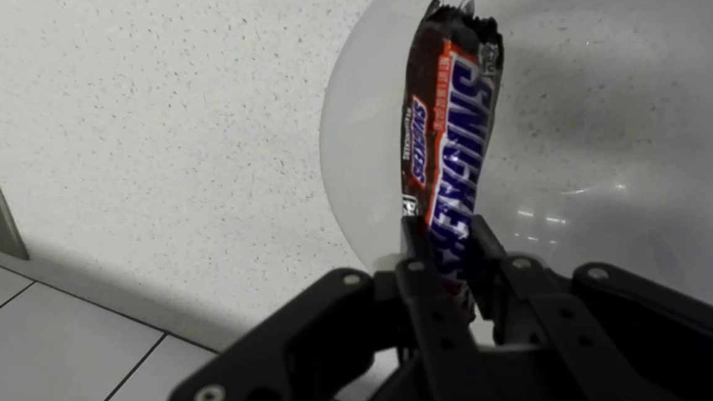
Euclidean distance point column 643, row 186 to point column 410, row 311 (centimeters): 21.6
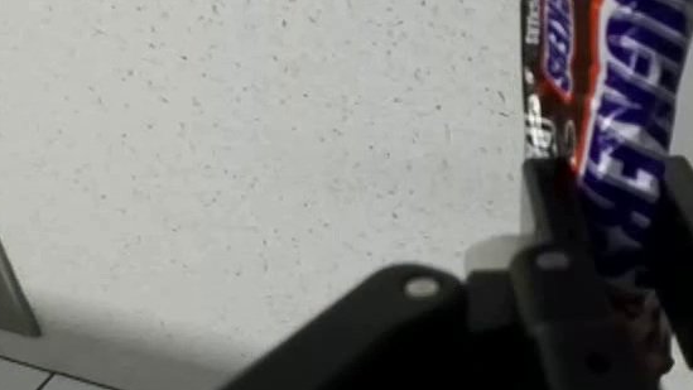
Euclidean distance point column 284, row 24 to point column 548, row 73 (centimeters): 25.3
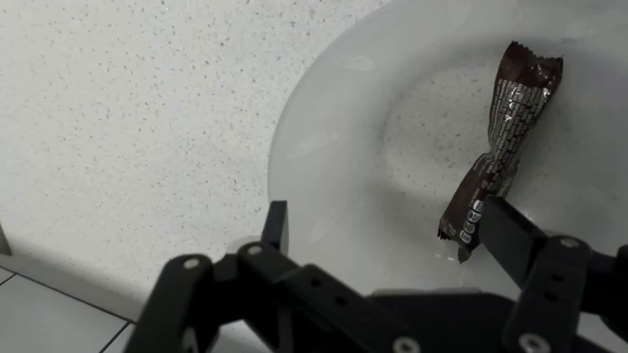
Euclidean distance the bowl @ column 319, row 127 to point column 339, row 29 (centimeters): 7.5
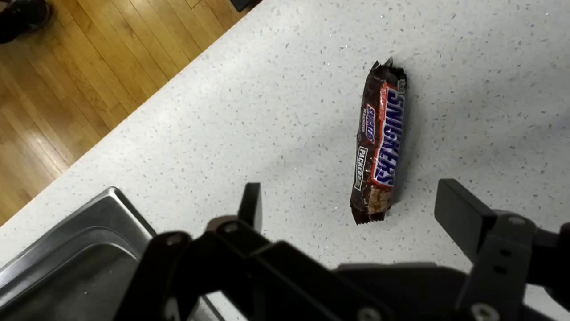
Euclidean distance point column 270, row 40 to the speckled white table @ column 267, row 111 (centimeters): 5.9
